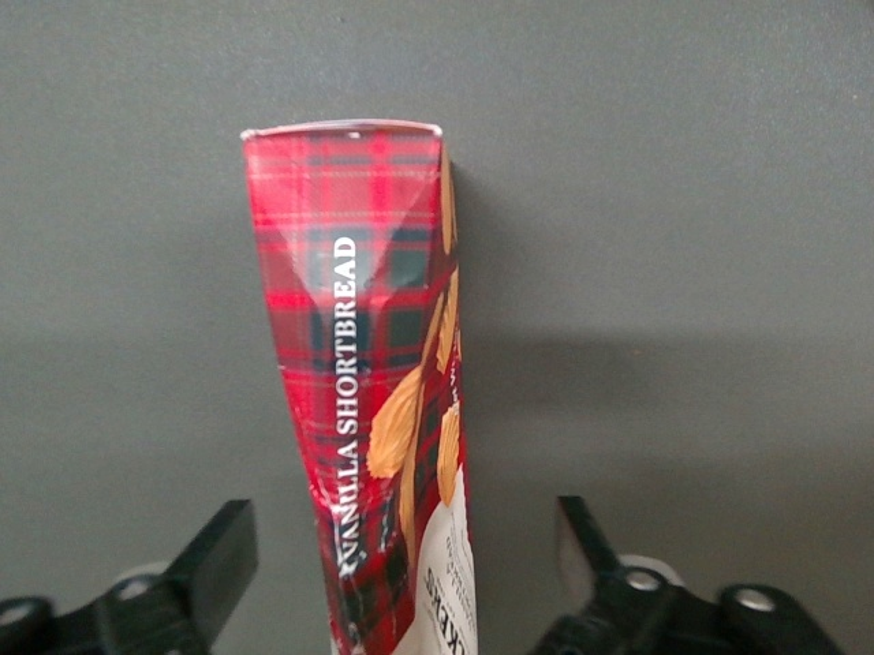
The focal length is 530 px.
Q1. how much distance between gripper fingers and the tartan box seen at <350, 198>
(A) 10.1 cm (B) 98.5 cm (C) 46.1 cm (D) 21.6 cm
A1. A

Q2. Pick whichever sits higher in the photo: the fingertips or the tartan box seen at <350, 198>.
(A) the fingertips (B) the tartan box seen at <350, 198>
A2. B

